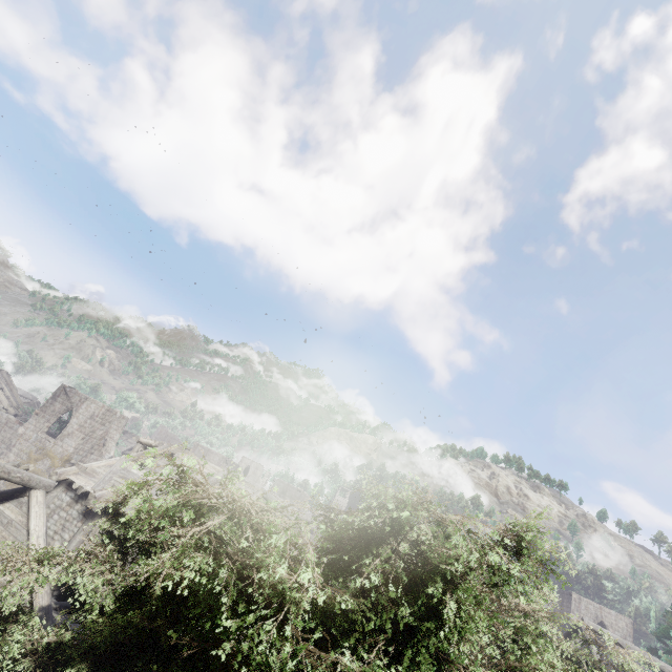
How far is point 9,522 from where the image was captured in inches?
456

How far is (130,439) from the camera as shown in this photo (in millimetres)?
54969

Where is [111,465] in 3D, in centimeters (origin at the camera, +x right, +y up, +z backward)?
(-1147, -663, -1719)

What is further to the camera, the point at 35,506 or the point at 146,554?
the point at 35,506

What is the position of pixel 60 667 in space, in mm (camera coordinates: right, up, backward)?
(-5438, -6536, -6629)

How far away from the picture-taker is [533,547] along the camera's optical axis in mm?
4824

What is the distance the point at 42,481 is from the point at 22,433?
24.9m

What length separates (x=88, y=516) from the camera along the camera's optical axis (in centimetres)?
1459

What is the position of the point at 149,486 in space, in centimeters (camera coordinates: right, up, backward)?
(-496, -401, -895)

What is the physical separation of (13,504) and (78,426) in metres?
21.4

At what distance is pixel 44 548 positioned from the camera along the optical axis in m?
7.44

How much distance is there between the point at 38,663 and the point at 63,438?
2952 centimetres

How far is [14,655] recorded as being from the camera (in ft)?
21.2

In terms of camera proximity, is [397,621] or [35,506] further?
[35,506]

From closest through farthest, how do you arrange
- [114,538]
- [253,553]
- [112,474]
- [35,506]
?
1. [253,553]
2. [114,538]
3. [35,506]
4. [112,474]

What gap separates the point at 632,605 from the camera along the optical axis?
64000 mm

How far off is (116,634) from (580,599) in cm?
5197

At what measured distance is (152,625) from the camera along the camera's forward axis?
6.16 m

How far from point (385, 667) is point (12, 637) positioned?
7.61 m

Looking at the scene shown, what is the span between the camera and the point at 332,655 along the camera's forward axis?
3830 millimetres

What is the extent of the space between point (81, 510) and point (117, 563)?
29.7 feet

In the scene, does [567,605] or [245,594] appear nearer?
[245,594]

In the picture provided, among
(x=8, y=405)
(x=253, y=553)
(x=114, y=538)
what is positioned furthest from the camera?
(x=8, y=405)
